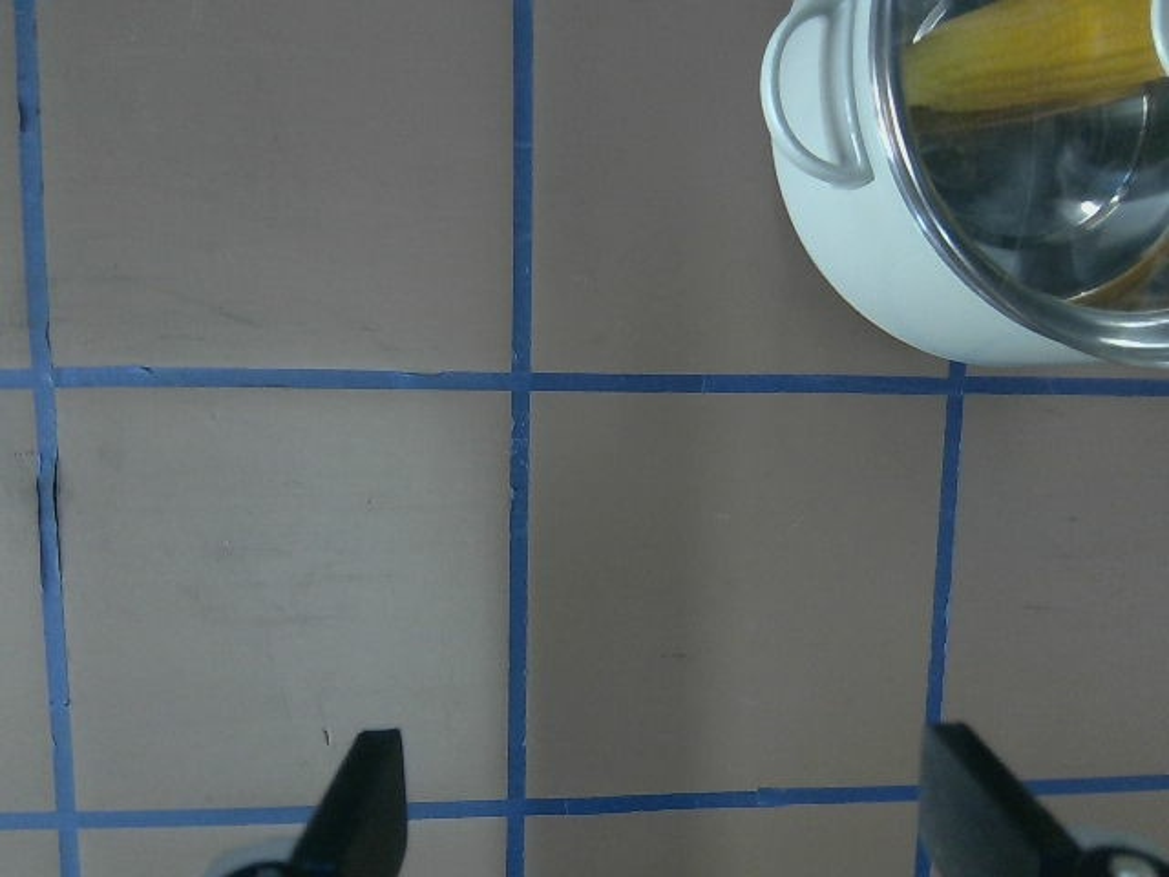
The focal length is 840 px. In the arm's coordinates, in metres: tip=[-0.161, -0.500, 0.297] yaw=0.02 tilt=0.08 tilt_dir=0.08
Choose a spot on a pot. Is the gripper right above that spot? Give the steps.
Pot: at (996, 236)
Spot straight below the gripper: (566, 494)
Error right in the picture ~ 0.209 m
Error up in the picture ~ 0.130 m
Picture right, in the arm's axes = (cos(yaw), sin(yaw)) = (cos(0.02), sin(0.02)) = (1.000, 0.020)
Picture up, in the arm's axes = (-sin(yaw), cos(yaw)) = (-0.020, 1.000)
Move = error right * picture right + error up * picture up = 0.209 * (1.000, 0.020) + 0.130 * (-0.020, 1.000) = (0.206, 0.134) m
Target = tip + move = (-0.161, -0.500) + (0.206, 0.134) = (0.045, -0.366) m
Length of the move = sqrt(0.206**2 + 0.134**2) = 0.246 m
Lined up (within 0.02 m)? 0.246 >= 0.02, so no
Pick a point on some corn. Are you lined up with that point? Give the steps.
Corn: at (1012, 53)
Spot straight below the gripper: (566, 494)
Error right in the picture ~ 0.191 m
Error up in the picture ~ 0.202 m
Picture right, in the arm's axes = (cos(yaw), sin(yaw)) = (cos(0.02), sin(0.02)) = (1.000, 0.020)
Picture up, in the arm's axes = (-sin(yaw), cos(yaw)) = (-0.020, 1.000)
Move = error right * picture right + error up * picture up = 0.191 * (1.000, 0.020) + 0.202 * (-0.020, 1.000) = (0.187, 0.206) m
Target = tip + move = (-0.161, -0.500) + (0.187, 0.206) = (0.026, -0.294) m
Length of the move = sqrt(0.187**2 + 0.206**2) = 0.278 m
Lined up (within 0.02 m)? 0.278 >= 0.02, so no
